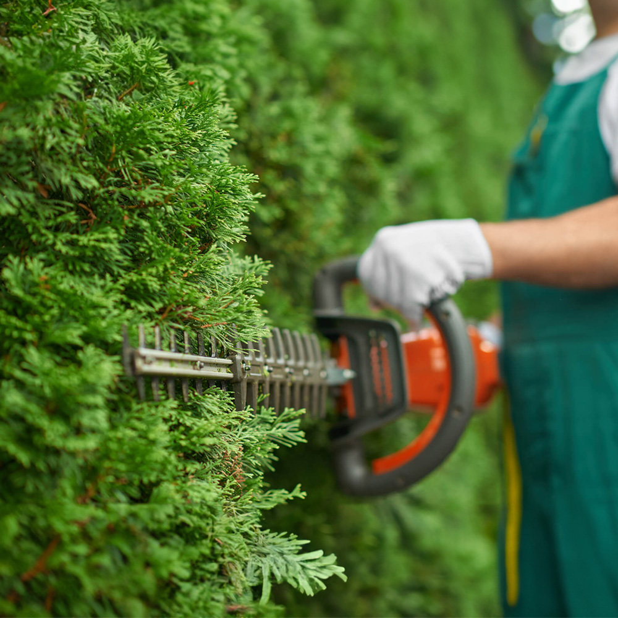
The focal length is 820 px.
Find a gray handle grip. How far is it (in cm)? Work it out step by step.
Location: (455, 413)
Edges: (355, 257), (412, 483)
Apparent size = √((412 − 355)² + (483 − 257)²) = 233 px
Physical size ≈ 27.1 cm
Distance = focal length × physical size / apparent size = 820 × 27.1 / 233 = 95.4 cm
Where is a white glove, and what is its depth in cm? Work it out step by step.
Location: (424, 263)
Edges: (361, 282), (486, 243)
Apparent size = √((486 − 361)² + (282 − 243)²) = 131 px
Physical size ≈ 14.5 cm
Distance = focal length × physical size / apparent size = 820 × 14.5 / 131 = 90.8 cm
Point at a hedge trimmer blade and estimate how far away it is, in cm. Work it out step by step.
Location: (235, 369)
Edges: (122, 356), (348, 378)
Apparent size = √((348 − 122)² + (378 − 356)²) = 227 px
Physical size ≈ 20.8 cm
Distance = focal length × physical size / apparent size = 820 × 20.8 / 227 = 75.1 cm
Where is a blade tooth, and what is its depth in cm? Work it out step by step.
Location: (288, 366)
Edges: (286, 328), (288, 407)
Apparent size = √((288 − 286)² + (407 − 328)²) = 79 px
Physical size ≈ 8.0 cm
Distance = focal length × physical size / apparent size = 820 × 8.0 / 79 = 83.0 cm
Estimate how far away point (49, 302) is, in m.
0.642
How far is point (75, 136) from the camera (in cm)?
66.7
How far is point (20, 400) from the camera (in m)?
0.611
